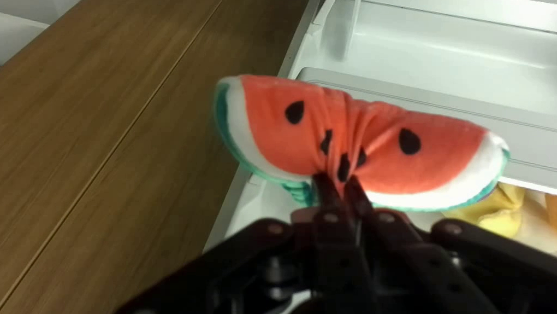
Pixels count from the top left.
Give me the range from the camera to the spot at pixel (58,122). I need it in millimetres. Just the number. -> 742
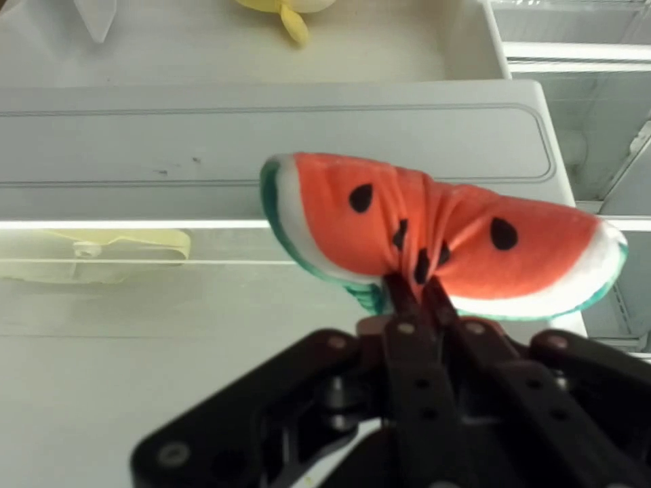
Give me the range from the camera to the spot at pixel (196,139). I need it in millimetres. Just the number. -> 239
